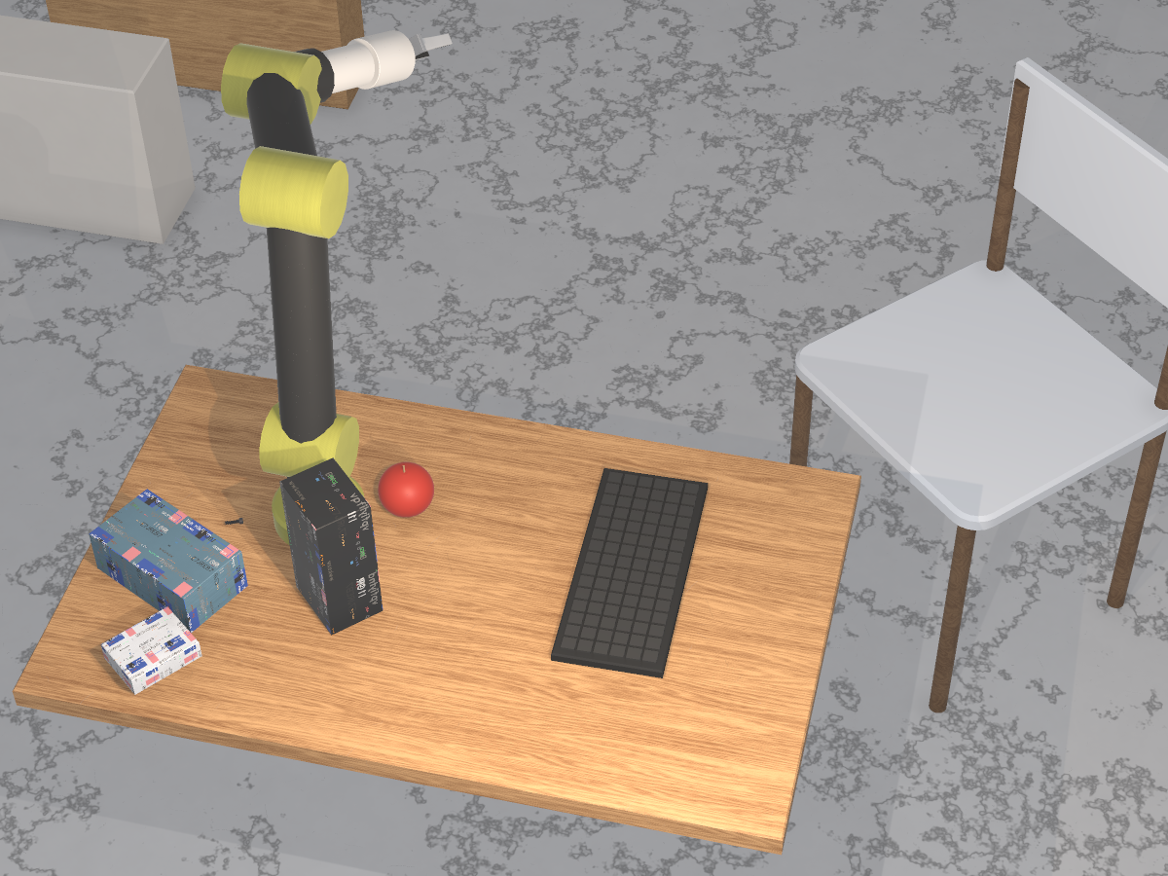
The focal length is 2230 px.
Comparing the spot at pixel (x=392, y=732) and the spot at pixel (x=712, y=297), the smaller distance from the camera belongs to the spot at pixel (x=392, y=732).
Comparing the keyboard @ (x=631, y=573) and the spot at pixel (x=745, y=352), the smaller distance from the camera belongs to the keyboard @ (x=631, y=573).
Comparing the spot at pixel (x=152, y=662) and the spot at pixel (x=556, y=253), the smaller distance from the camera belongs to the spot at pixel (x=152, y=662).
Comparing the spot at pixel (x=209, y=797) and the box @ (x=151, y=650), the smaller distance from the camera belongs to the box @ (x=151, y=650).
